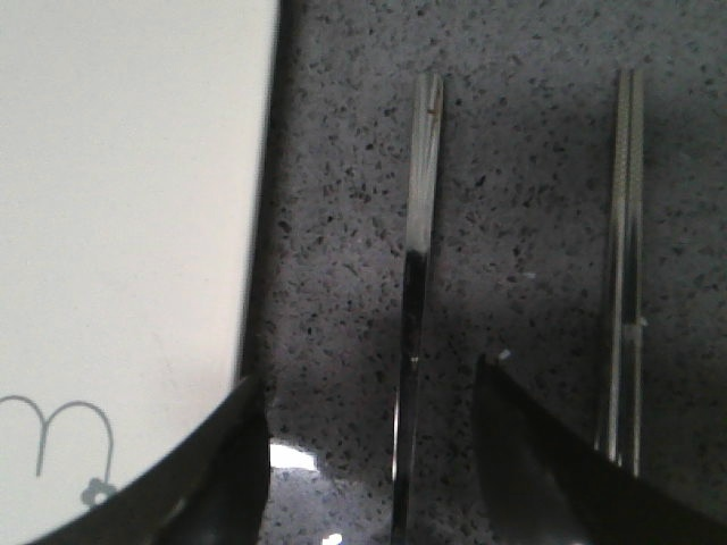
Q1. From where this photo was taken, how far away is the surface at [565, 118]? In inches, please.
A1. It's about 6.6 inches away.

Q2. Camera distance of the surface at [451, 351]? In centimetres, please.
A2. It's 16.4 centimetres away.

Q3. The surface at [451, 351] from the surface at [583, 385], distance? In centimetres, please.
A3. Around 3.8 centimetres, point to point.

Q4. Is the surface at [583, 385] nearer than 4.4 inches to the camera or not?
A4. no

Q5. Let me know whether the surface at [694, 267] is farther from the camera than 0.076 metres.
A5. yes

